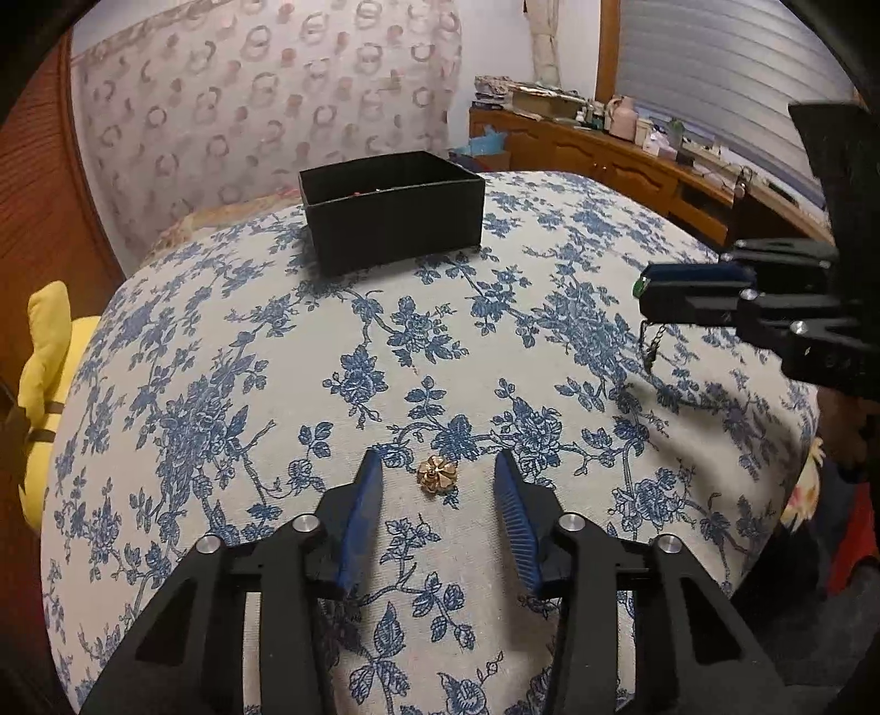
**Question:** Measured side to side, is the small gold flower brooch larger than 4 cm? Reply YES or NO.
**Answer:** NO

**Question:** Could you check which is nearer to the camera, the small gold flower brooch or the bed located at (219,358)?
**Answer:** small gold flower brooch

**Question:** At what distance from the camera does the black box appear, in cm? Just the number.
**Answer:** 20.9

